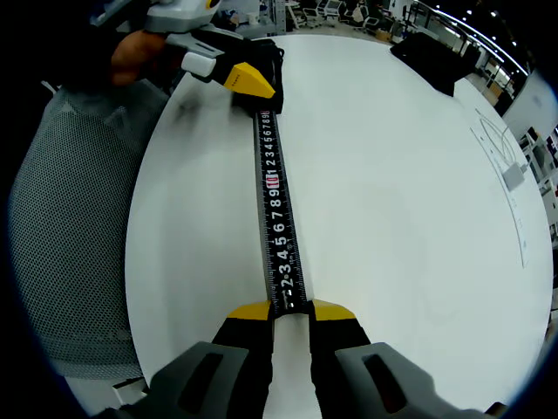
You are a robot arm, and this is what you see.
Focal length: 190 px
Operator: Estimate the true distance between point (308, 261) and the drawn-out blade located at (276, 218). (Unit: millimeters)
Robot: Close to 40 mm.
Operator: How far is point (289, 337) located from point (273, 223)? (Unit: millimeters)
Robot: Close to 87 mm.
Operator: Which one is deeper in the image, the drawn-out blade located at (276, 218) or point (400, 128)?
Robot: My answer is point (400, 128).
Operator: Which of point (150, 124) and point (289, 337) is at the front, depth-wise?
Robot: Point (289, 337).
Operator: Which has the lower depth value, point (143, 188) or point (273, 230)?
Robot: It's point (273, 230).
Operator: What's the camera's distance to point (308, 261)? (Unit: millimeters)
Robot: 136 mm, roughly.
